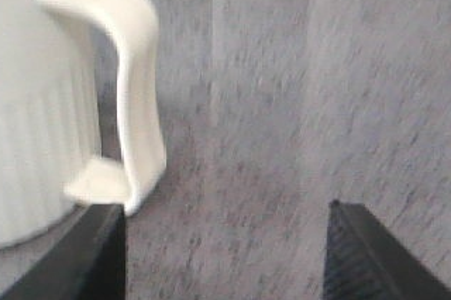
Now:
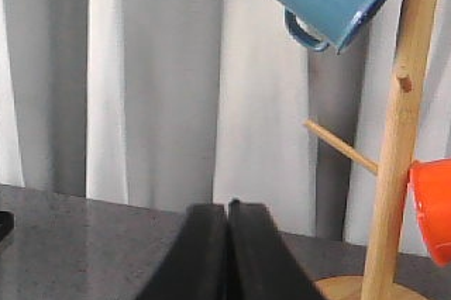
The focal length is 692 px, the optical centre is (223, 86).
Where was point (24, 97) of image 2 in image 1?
out of view
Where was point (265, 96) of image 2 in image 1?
out of view
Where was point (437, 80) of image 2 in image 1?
out of view
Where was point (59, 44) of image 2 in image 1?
out of view
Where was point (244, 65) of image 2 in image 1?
out of view
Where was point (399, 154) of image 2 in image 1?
out of view
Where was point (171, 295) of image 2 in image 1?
on the gripper
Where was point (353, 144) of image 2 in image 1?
out of view
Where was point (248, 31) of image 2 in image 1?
out of view
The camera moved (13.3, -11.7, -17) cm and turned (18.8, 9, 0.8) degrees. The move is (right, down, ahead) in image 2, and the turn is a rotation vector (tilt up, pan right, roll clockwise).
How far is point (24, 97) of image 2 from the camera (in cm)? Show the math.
Match in image 1: out of view, so can't triangulate
Estimated depth ≈ 72.1 cm
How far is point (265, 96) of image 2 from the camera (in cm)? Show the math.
Match in image 1: out of view, so can't triangulate
Estimated depth ≈ 65.0 cm
